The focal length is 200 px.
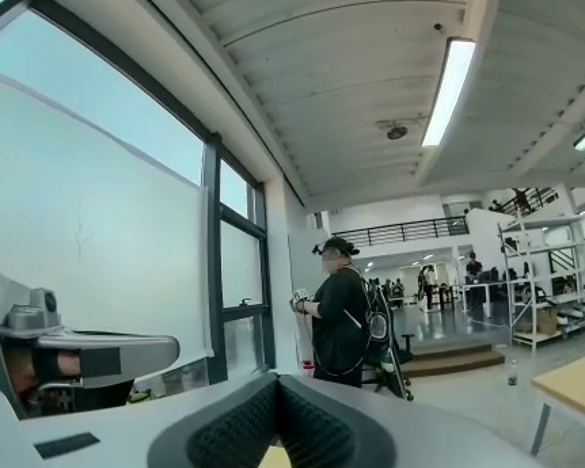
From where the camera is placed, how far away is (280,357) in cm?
186.0

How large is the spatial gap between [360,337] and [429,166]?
254.2cm

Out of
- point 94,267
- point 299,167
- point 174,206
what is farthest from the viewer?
point 299,167

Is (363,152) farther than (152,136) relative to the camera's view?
Yes

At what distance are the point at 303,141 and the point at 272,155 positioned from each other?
0.408m

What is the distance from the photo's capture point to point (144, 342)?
11.6 centimetres

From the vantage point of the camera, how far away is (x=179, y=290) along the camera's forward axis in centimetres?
109.2

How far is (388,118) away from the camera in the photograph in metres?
2.011

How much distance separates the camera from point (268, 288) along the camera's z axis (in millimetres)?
2102

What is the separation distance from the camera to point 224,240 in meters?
1.621

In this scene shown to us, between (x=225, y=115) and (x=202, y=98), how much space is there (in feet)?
0.783

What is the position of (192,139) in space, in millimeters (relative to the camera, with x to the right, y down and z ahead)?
(-789, -797, 1535)

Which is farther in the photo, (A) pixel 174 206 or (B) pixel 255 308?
(B) pixel 255 308

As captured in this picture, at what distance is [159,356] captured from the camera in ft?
0.399

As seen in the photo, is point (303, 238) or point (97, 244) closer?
point (97, 244)

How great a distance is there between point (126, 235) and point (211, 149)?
3.500 ft

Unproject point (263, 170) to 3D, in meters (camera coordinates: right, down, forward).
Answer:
(-0.314, -0.727, 2.319)

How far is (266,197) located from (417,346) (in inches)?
112.93

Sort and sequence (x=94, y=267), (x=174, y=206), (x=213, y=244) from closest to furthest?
(x=94, y=267) < (x=174, y=206) < (x=213, y=244)

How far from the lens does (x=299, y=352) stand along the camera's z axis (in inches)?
70.19

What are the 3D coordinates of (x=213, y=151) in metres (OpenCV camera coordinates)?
(-0.636, -0.705, 1.629)

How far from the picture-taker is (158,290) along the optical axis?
950mm

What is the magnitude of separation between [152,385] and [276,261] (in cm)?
162.6
